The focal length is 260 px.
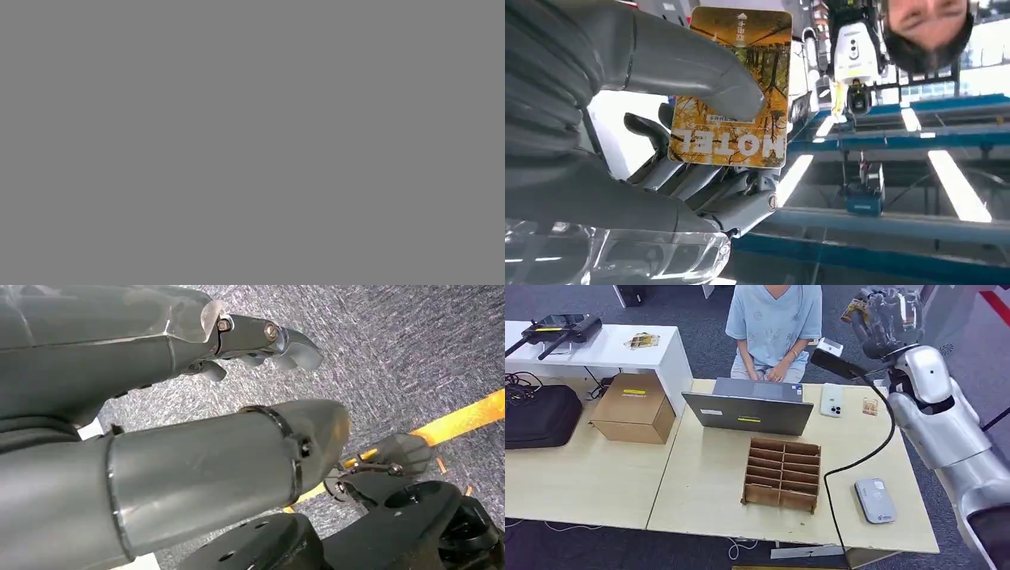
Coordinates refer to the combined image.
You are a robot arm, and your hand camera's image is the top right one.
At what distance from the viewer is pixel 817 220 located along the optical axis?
1901 mm

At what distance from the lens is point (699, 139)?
120mm

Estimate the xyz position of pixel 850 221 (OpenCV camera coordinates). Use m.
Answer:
(0.648, 0.539, 1.797)

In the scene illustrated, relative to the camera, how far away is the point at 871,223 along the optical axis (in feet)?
5.731

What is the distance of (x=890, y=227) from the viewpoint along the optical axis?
67.11 inches

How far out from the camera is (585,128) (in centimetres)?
232.7

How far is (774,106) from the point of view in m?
0.122

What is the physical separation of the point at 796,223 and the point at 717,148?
77.87 inches

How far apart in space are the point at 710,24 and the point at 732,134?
59mm

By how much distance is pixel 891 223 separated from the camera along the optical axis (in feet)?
5.588

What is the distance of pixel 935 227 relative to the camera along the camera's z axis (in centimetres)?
161.9

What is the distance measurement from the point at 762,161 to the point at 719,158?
0.76 inches

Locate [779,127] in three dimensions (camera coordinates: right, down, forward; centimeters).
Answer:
(1.0, -0.8, 12.1)

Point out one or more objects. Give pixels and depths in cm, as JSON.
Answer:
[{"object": "hotel card", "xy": [775, 97], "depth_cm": 12.2}]
